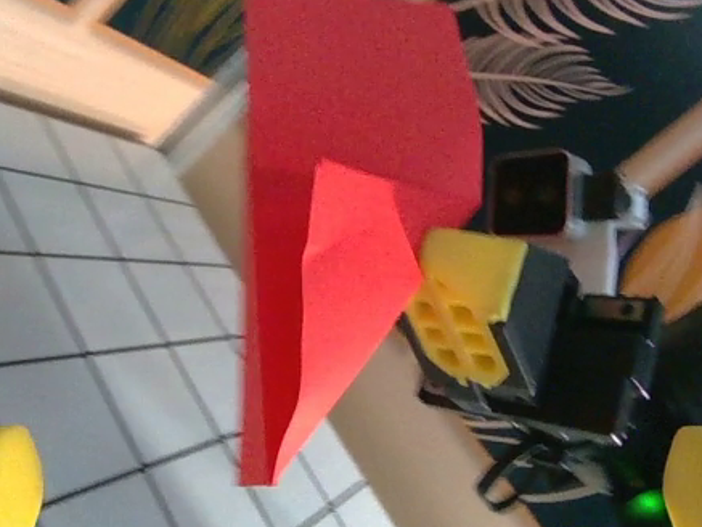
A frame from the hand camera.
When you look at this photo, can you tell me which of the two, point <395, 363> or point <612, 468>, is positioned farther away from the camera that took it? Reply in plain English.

Point <395, 363>.

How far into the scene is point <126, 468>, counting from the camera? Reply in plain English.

That's 45.9 centimetres.

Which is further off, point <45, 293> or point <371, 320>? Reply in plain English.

Point <45, 293> is deeper.

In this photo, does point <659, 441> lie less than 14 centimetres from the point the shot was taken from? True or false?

false

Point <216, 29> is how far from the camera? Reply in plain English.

77.7 centimetres from the camera.

